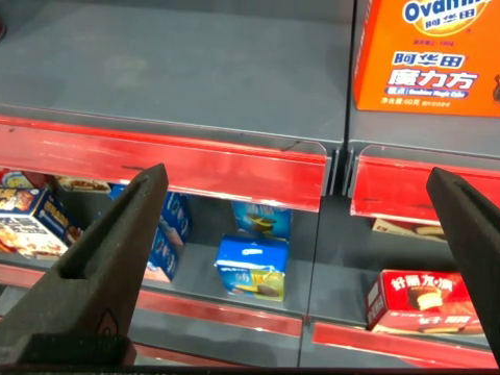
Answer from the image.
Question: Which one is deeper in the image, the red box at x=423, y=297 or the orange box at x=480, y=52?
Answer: The red box.

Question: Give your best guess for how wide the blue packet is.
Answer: Roughly 0.098 m.

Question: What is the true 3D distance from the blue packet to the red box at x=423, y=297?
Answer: Roughly 0.248 m.

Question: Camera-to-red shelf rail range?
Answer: Roughly 0.231 m.

